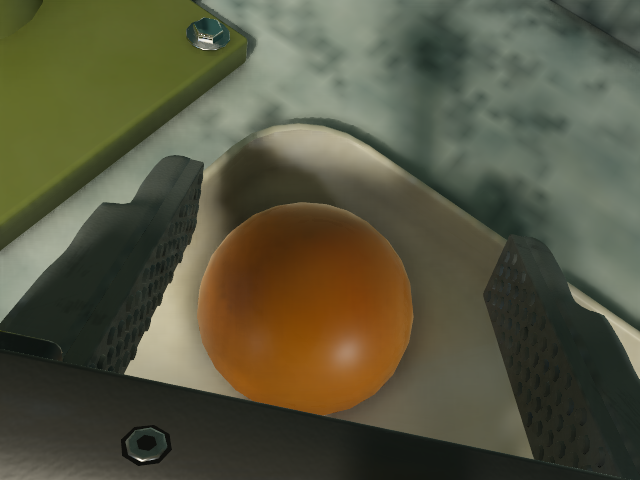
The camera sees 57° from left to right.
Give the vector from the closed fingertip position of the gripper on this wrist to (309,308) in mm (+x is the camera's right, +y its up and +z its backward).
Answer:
(-11, -21, -12)

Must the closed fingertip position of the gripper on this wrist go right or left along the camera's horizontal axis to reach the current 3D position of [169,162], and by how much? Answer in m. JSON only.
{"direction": "left", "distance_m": 0.043}

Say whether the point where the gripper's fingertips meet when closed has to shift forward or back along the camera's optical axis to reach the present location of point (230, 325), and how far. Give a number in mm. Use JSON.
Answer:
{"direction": "forward", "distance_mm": 19}

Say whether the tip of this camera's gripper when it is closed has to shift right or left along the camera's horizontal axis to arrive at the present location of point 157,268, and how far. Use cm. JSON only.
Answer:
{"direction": "left", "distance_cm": 3.9}

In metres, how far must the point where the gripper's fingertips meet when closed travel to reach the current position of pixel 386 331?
0.038

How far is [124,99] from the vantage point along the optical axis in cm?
21.8

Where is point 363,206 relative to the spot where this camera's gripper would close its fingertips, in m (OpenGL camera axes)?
(0.008, 0.010, -0.069)

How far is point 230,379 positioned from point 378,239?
2.47 inches

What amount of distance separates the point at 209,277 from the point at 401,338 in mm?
62

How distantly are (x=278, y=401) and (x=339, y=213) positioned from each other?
6.0 centimetres

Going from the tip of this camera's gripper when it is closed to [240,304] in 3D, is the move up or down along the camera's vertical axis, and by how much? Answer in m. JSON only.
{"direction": "down", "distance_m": 0.021}

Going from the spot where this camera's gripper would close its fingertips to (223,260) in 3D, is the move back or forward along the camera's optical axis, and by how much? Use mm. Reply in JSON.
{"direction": "forward", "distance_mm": 28}

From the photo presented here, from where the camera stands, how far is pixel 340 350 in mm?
167

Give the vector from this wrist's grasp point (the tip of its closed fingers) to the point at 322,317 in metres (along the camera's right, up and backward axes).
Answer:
(-0.007, -0.024, -0.013)

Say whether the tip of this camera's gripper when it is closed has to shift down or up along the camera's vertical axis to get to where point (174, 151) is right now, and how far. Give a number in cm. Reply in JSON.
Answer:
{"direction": "up", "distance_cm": 3.2}

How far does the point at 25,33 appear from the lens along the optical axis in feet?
0.739

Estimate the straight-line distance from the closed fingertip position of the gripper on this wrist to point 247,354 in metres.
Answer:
0.048

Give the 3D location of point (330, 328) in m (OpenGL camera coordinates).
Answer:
(0.003, -0.025, -0.166)

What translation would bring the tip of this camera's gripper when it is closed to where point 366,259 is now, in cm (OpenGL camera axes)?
(0.6, -0.8, -2.3)

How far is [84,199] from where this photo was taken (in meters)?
0.210
